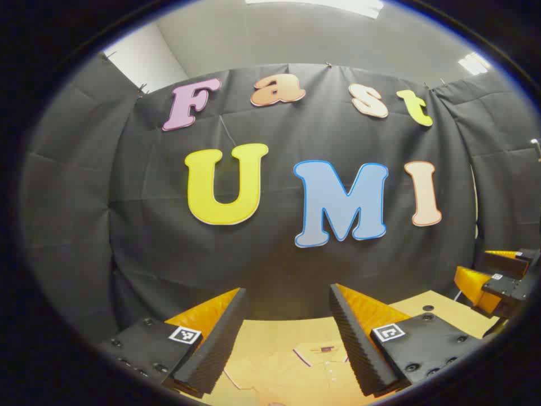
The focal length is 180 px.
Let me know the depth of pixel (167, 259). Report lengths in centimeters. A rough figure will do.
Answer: Roughly 65 centimeters
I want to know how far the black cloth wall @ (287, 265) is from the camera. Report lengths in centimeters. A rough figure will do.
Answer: Roughly 63 centimeters
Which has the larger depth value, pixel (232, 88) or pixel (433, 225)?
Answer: Pixel (232, 88)
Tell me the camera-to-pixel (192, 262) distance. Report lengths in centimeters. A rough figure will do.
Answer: Roughly 65 centimeters
